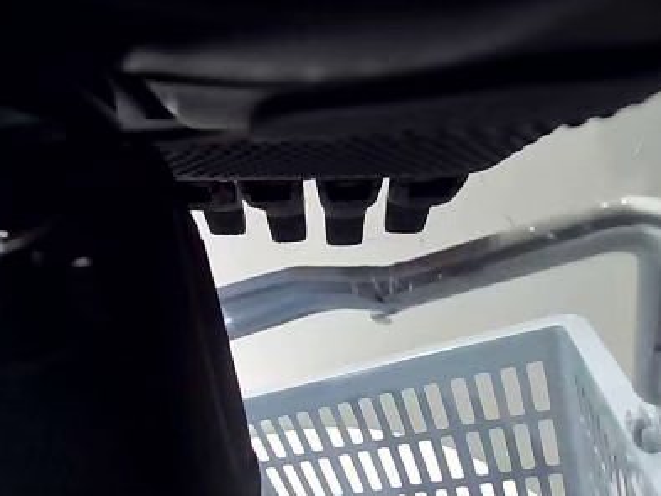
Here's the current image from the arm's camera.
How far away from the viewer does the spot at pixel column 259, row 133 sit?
Approx. 57mm.
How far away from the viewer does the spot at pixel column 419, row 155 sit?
Approx. 71mm.
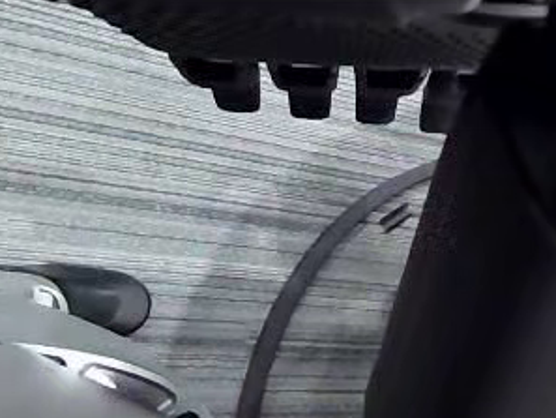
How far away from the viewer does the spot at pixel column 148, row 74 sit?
Approx. 648mm.
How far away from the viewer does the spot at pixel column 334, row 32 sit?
Approx. 68mm.
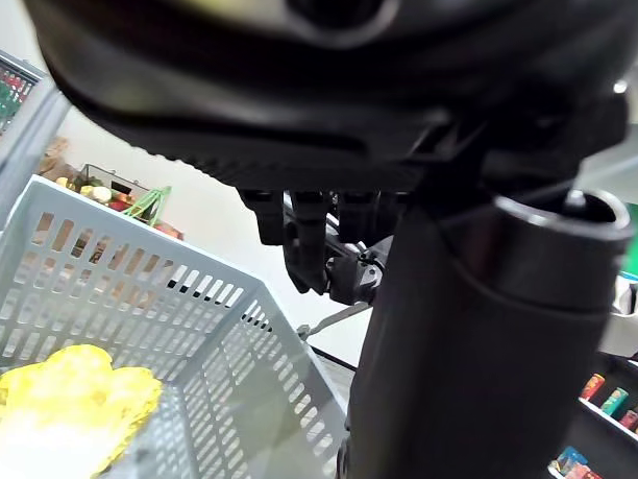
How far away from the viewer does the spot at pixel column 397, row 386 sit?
Approx. 62mm.
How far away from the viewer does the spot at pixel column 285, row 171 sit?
Approx. 67mm.
